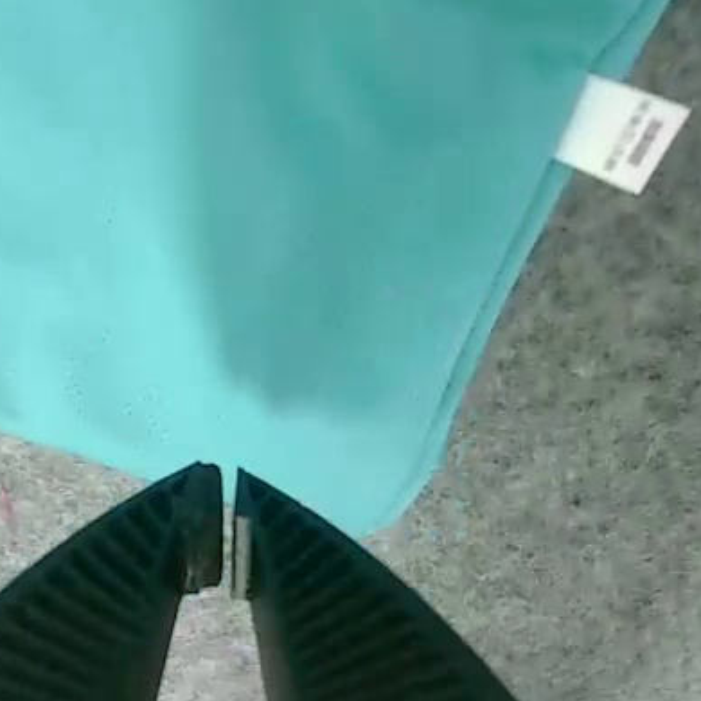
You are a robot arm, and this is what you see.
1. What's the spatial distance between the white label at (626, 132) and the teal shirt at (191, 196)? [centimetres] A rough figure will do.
roughly 8 cm
